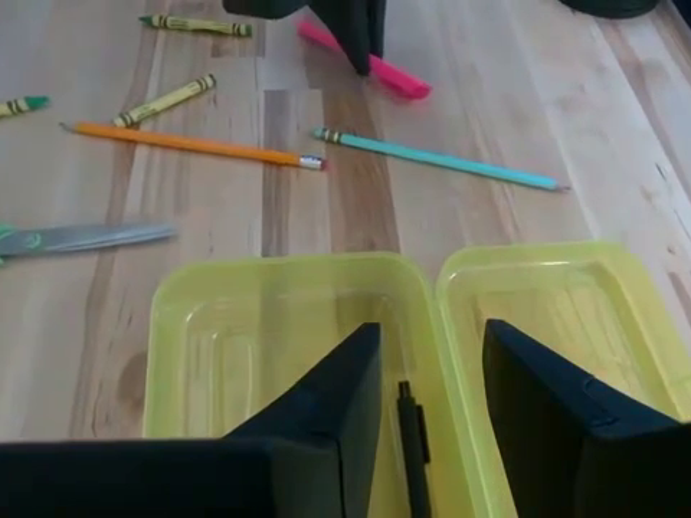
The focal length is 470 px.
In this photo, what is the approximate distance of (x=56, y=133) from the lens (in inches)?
13.43

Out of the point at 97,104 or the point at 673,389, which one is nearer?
the point at 673,389

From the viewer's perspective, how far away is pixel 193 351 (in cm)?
26.5

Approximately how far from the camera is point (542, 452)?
69 mm

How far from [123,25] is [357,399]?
434 millimetres

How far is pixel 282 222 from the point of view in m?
0.308

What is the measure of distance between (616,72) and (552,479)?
43.0 centimetres

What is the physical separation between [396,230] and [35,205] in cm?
23.1

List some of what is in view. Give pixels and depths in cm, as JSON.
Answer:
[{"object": "teal pencil", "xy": [442, 160], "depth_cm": 33.2}, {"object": "dark pen", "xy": [412, 430], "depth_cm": 23.9}, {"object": "marker", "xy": [385, 71], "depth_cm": 36.9}, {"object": "orange pencil", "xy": [197, 144], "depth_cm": 33.4}, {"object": "scissors", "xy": [16, 246], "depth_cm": 29.2}]

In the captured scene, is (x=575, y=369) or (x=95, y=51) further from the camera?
(x=95, y=51)

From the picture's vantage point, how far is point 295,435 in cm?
5.9

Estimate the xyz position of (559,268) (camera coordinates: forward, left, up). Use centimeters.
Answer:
(29.1, -13.9, -0.6)

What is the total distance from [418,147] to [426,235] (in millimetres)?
77

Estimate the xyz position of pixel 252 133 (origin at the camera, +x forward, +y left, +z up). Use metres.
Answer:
(0.345, 0.067, 0.092)

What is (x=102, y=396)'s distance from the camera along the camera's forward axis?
25.4cm

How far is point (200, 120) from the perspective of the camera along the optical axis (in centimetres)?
35.0

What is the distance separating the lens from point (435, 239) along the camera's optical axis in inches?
11.90

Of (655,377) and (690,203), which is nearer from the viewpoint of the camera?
(655,377)
